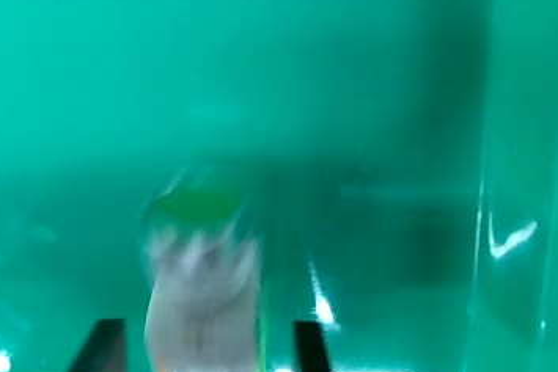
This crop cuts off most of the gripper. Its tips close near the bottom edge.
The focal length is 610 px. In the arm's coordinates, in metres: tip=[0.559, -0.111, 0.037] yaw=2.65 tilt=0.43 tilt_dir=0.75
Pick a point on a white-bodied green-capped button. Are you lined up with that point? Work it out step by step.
White-bodied green-capped button: at (201, 283)
Where the gripper would land: (219, 305)
Gap right in the image: about -0.006 m
Gap up in the image: about 0.006 m
Image right, in the arm's axes = (cos(yaw), sin(yaw)) = (cos(2.65), sin(2.65)) = (-0.882, 0.472)
Image up, in the arm's axes = (-sin(yaw), cos(yaw)) = (-0.472, -0.882)
Move = gap right * image right + gap up * image up = -0.006 * (-0.882, 0.472) + 0.006 * (-0.472, -0.882) = (0.002, -0.008) m
Goal = tip + move = (0.559, -0.111) + (0.002, -0.008) = (0.561, -0.119) m
Length of the move = sqrt(0.002^2 + (-0.008)^2) = 0.008 m
Lined up (within 0.02 m)? 0.008 < 0.02, so yes
